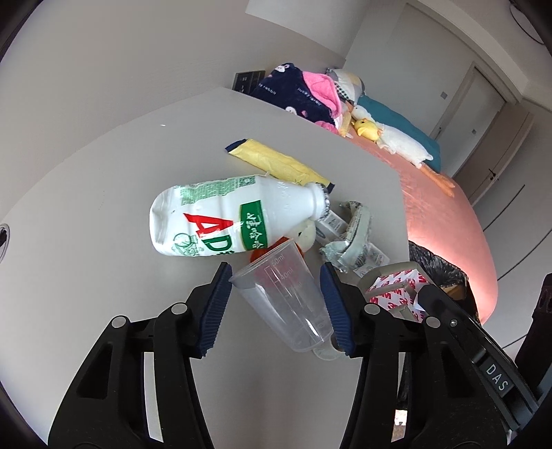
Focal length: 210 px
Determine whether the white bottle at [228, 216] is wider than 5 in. No.
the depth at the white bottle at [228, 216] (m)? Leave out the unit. 0.145
